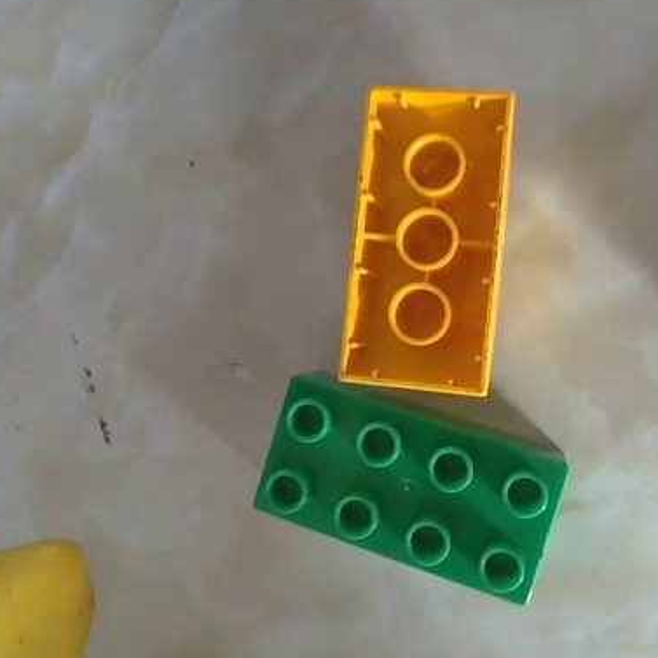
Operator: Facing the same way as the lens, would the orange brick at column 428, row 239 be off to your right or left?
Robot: Right
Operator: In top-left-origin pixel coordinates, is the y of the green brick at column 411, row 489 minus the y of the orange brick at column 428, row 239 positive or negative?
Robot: Positive
